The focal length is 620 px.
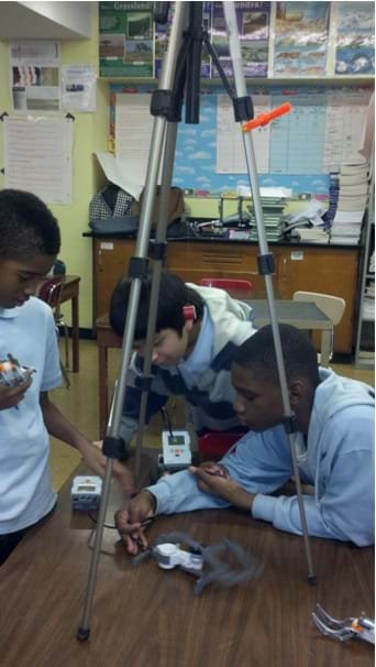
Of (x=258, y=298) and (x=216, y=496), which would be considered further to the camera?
(x=258, y=298)

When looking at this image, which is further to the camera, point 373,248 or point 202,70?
point 373,248

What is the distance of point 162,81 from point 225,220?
369cm

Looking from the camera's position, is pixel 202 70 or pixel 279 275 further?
pixel 279 275

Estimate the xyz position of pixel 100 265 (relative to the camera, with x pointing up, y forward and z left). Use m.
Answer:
(0.52, 4.80, 0.68)

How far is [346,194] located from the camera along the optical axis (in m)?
4.56

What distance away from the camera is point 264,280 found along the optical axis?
117cm

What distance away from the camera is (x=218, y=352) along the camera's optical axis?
64.1 inches

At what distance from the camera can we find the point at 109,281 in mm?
4840

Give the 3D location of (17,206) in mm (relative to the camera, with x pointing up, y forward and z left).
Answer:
(233, 1138, 313)

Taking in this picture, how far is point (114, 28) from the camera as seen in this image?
466 cm

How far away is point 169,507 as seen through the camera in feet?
4.01

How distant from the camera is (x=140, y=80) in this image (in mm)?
4883

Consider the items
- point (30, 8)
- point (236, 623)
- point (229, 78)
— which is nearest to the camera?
point (236, 623)

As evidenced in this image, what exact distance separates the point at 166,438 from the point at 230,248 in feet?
10.0

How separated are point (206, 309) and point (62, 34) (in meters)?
3.70

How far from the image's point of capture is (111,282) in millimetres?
4820

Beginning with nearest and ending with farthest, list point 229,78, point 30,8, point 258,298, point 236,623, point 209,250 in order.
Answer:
point 236,623, point 229,78, point 258,298, point 30,8, point 209,250

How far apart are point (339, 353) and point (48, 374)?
355 centimetres

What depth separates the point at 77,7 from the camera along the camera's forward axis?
14.4 feet

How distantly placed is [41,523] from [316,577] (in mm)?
526

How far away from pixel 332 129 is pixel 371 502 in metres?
4.24

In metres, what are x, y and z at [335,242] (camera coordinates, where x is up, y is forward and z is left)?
(0.65, 4.45, -1.06)
